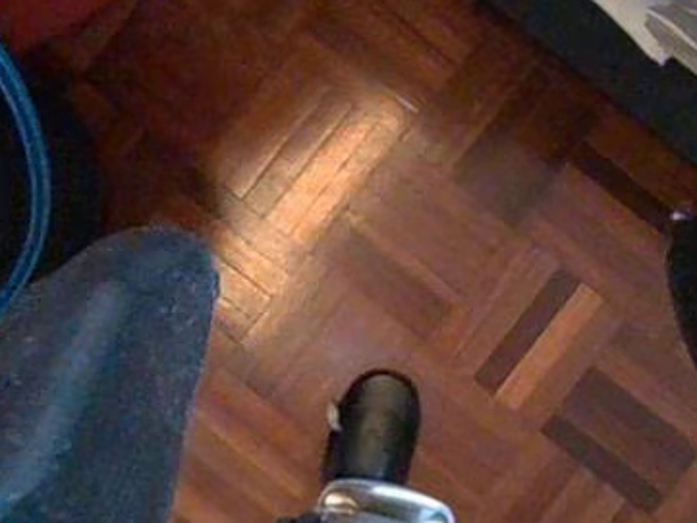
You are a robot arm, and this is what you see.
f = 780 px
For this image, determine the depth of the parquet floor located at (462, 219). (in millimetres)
I'd estimate 644 millimetres.
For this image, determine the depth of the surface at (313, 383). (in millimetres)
I'd estimate 653 millimetres.
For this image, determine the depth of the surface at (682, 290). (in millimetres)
I'd estimate 95 millimetres.
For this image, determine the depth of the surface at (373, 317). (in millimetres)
I'd estimate 652 millimetres.
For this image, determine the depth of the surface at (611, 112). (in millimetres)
I'd estimate 625 millimetres.
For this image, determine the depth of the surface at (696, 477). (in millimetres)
I'd estimate 621 millimetres.
